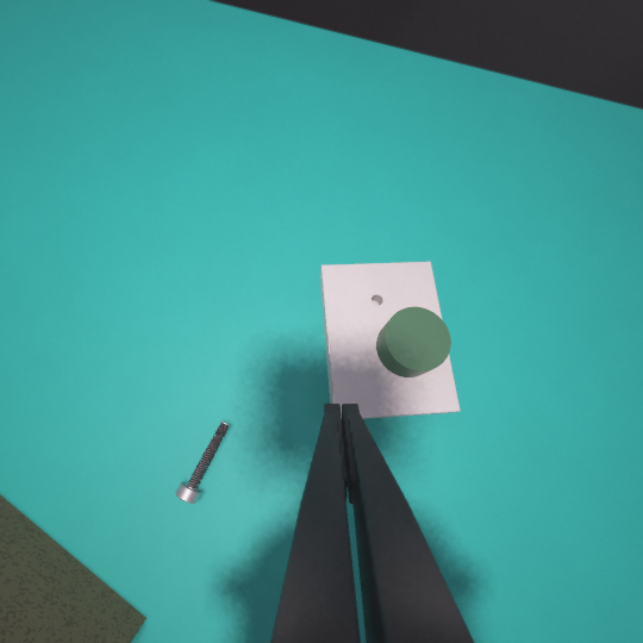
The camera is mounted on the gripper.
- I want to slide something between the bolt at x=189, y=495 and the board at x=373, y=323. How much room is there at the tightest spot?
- 5.3 centimeters
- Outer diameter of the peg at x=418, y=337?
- 3.3 centimeters
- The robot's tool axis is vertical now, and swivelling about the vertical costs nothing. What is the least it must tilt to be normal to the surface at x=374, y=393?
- 0°
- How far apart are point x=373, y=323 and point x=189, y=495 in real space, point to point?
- 12.6 centimeters
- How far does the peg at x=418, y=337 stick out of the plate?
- 1.9 centimeters
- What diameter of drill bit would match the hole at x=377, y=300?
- 0.7 centimeters
